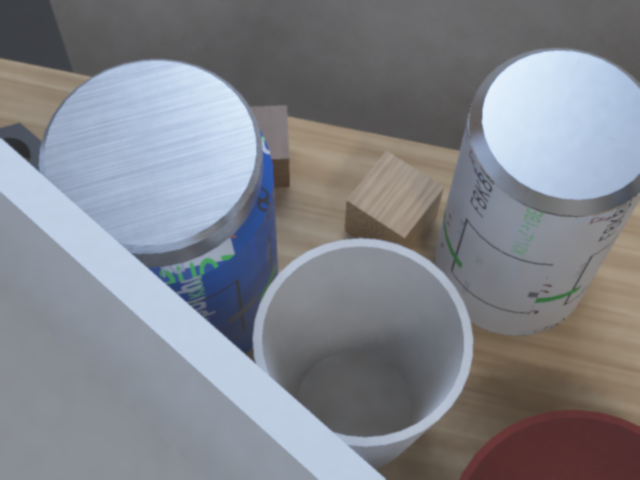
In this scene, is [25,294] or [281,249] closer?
[25,294]

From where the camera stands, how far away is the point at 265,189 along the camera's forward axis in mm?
385

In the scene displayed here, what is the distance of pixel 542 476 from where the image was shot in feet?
1.445

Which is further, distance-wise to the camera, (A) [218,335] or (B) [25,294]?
(B) [25,294]

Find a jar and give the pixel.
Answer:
[174, 182]

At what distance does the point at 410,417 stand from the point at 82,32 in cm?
74.6

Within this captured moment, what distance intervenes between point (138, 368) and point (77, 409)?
0.105 m

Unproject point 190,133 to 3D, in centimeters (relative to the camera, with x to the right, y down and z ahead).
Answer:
(-4.3, -3.5, 37.3)

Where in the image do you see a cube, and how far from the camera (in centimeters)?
(393, 203), 46.9 centimeters

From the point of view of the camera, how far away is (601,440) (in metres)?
0.429

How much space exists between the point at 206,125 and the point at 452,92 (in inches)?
27.42

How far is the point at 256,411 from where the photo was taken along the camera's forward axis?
28.6cm

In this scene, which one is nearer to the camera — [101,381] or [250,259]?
[250,259]

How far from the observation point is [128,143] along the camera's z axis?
1.219 feet

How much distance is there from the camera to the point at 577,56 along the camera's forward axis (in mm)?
390

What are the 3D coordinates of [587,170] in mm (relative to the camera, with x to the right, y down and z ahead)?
(88, -23, 371)

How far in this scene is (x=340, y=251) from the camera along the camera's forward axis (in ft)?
1.316

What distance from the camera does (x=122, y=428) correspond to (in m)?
0.454

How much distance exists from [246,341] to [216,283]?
7.3cm
